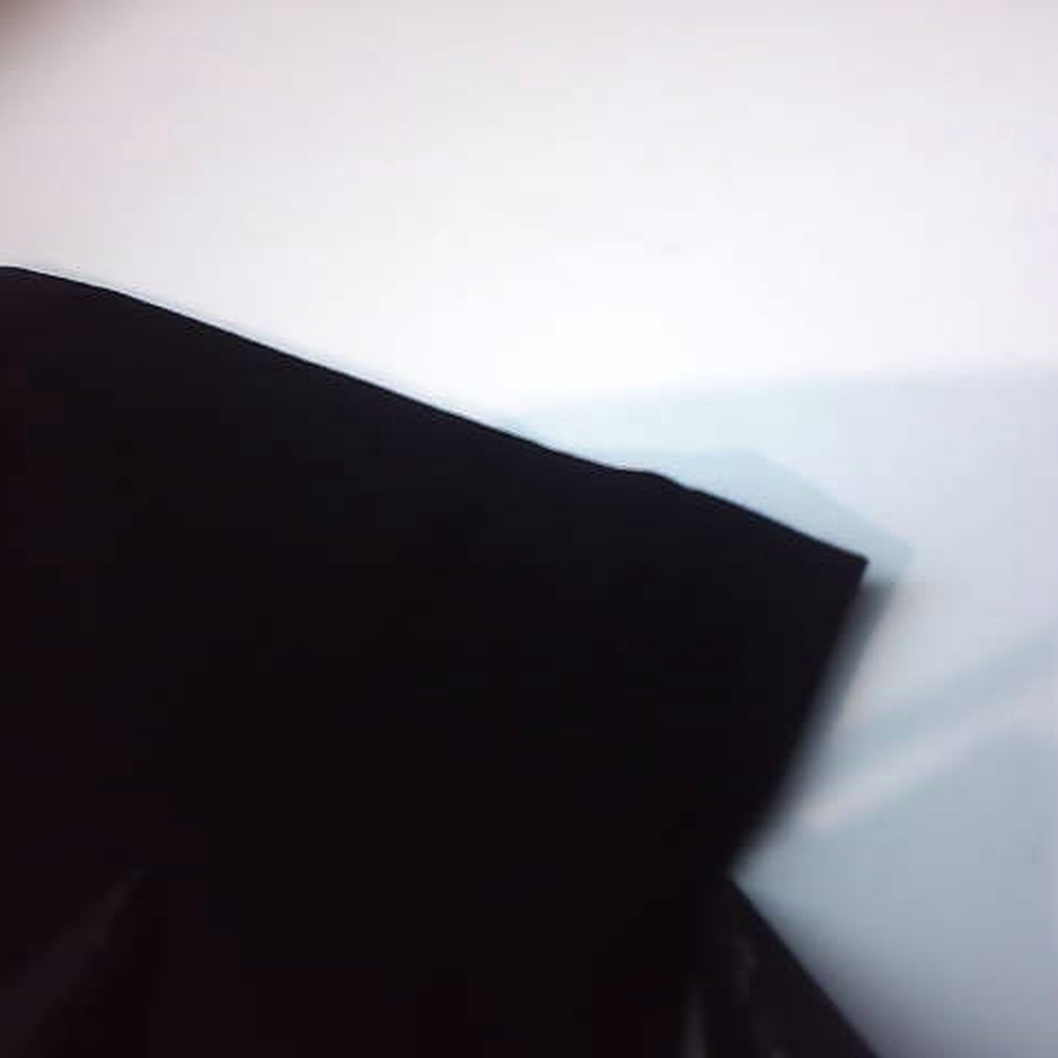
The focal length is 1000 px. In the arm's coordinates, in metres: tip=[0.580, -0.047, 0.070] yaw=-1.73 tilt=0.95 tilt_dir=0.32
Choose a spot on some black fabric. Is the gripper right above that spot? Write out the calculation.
Black fabric: pixel (278, 706)
Where the gripper would land: (551, 899)
Error right in the picture ≈ -0.043 m
Error up in the picture ≈ 0.022 m
Picture right, in the arm's axes = (cos(yaw), sin(yaw)) = (cos(-1.73), sin(-1.73)) = (-0.159, -0.987)
Picture up, in the arm's axes = (-sin(yaw), cos(yaw)) = (0.987, -0.159)
Move = error right × picture right + error up × picture up = -0.043 × (-0.159, -0.987) + 0.022 × (0.987, -0.159) = (0.029, 0.039) m
New position = tip + move = (0.580, -0.047) + (0.029, 0.039) = (0.609, -0.008) m
Distance to move = √(0.029² + 0.039²) = 0.049 m
Lined up (within 0.02 m)? 0.049 ≥ 0.02, so no
